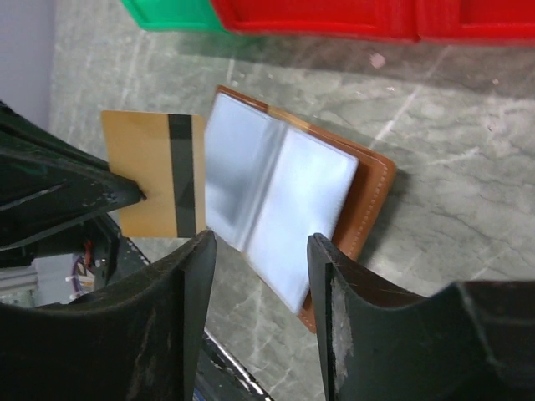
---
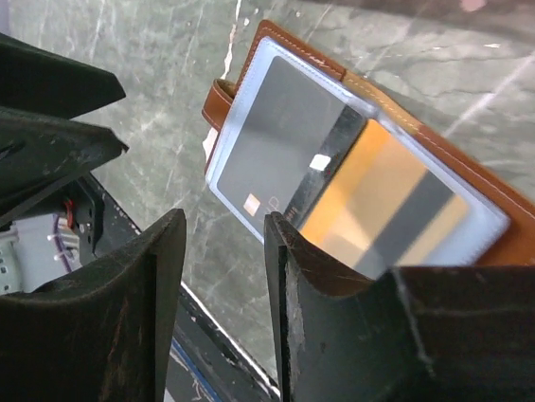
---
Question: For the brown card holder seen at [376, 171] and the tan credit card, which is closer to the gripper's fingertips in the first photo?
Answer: The brown card holder.

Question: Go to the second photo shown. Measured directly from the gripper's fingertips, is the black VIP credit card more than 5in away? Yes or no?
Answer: No.

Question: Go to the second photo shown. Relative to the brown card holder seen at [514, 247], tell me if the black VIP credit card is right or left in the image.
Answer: Left.

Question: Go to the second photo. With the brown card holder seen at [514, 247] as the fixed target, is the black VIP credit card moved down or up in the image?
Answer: Down.

